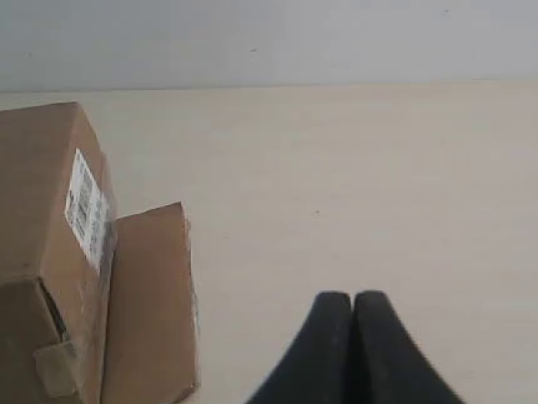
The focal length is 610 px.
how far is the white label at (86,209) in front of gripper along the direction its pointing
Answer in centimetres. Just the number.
22.9

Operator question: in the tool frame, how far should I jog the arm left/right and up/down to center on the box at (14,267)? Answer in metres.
0.144 to the left / 0.064 down

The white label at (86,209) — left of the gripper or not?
Yes

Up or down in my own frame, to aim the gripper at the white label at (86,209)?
down

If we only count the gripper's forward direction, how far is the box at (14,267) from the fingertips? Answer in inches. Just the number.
5.5

